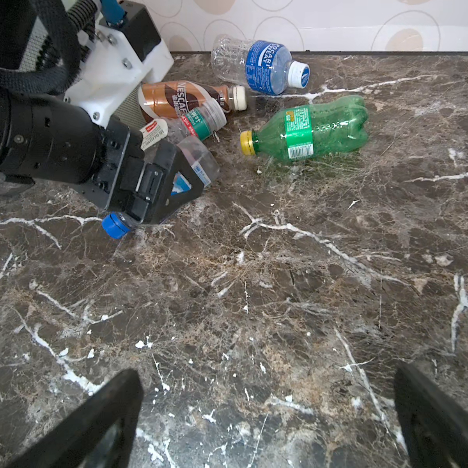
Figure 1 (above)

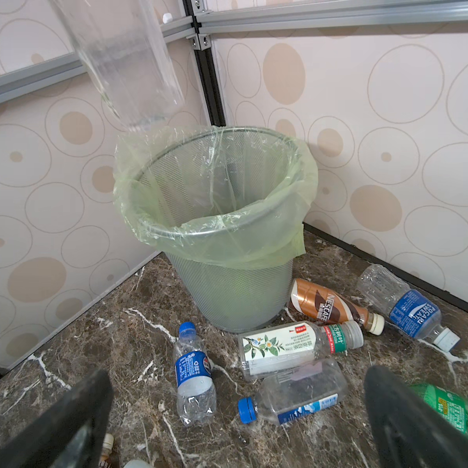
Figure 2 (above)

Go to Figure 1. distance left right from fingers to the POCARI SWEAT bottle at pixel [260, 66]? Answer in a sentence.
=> The left-right offset of the POCARI SWEAT bottle at pixel [260, 66] with respect to the end effector is 0.2 in to the left.
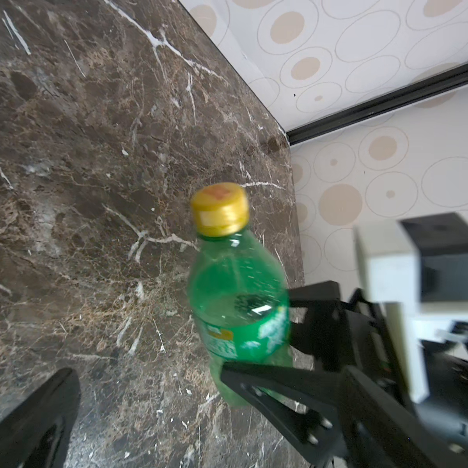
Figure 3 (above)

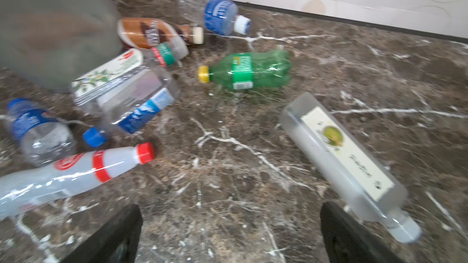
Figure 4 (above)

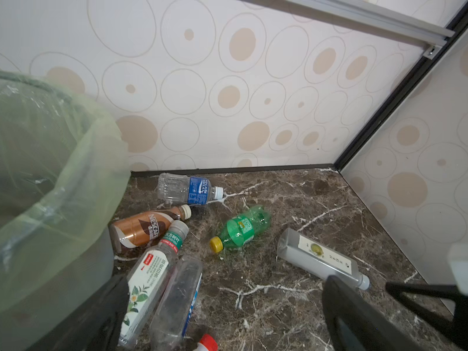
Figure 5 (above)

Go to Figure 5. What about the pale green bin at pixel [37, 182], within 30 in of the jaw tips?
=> Yes.
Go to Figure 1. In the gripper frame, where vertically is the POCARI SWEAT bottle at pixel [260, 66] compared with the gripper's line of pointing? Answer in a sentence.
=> In the tool frame, the up-or-down offset from the tool line to the POCARI SWEAT bottle at pixel [260, 66] is 4.6 in up.
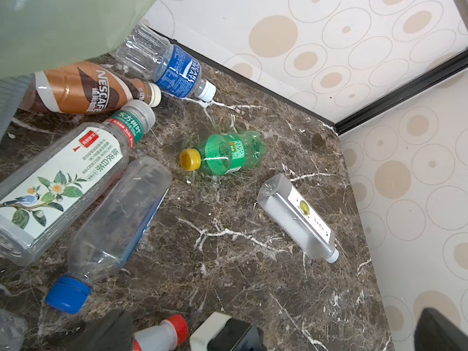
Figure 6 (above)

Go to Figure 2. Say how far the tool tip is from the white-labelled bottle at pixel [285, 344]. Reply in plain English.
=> Straight-line range from the fingertips to the white-labelled bottle at pixel [285, 344]: 14.1 in.
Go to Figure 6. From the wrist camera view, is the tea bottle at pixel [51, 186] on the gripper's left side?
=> Yes.
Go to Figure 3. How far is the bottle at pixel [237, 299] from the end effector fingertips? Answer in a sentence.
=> Measured at the fingertips, my distance to the bottle at pixel [237, 299] is 2.4 in.
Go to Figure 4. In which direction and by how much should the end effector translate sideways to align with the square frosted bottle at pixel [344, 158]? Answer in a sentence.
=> The side-to-side move that centers the gripper on the square frosted bottle at pixel [344, 158] is 5.9 in to the right.
